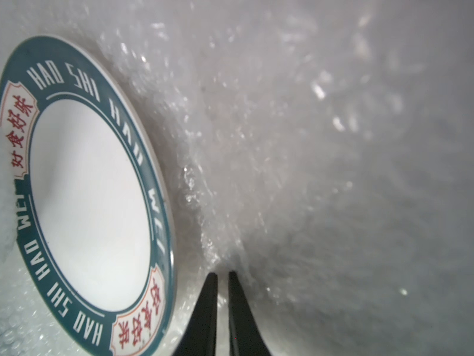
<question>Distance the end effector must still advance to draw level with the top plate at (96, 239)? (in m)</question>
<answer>approximately 0.040 metres</answer>
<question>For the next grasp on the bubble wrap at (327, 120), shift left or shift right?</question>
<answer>right</answer>
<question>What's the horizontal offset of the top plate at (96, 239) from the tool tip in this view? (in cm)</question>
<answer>8.7 centimetres to the left</answer>
